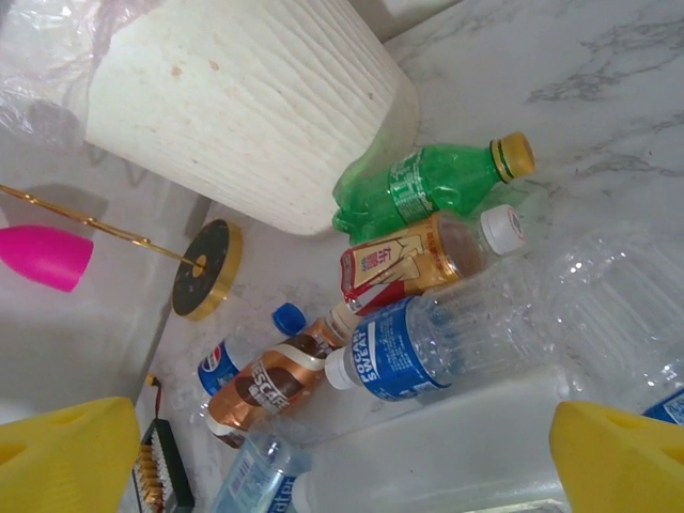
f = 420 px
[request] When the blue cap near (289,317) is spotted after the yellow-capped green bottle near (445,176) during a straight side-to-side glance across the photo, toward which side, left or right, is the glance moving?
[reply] left
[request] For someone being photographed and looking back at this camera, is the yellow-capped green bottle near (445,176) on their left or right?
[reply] left
